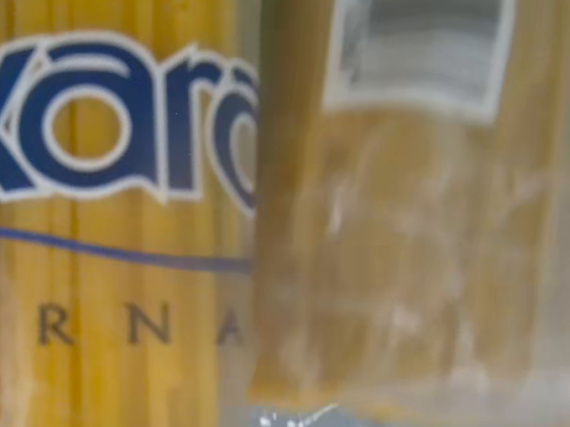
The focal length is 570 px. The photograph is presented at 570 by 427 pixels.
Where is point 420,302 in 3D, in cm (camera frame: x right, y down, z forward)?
(1.8, 1.2, 9.2)

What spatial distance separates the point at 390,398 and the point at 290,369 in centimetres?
1.4

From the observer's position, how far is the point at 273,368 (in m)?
0.084

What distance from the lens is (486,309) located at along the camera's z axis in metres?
0.095

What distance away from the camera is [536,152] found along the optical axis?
0.102 metres

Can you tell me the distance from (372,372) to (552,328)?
0.083ft

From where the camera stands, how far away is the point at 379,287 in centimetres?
9.1

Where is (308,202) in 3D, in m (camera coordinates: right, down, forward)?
(0.003, -0.001, 0.092)

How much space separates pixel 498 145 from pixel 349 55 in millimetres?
24

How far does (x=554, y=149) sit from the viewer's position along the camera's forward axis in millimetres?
103

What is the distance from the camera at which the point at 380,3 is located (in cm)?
10.3

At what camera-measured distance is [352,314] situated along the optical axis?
8.9 cm

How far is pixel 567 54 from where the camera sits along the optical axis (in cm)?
10.7

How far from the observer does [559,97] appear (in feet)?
0.345

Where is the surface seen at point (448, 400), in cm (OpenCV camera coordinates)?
(2.2, 2.5, 9.0)

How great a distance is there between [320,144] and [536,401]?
0.045 meters
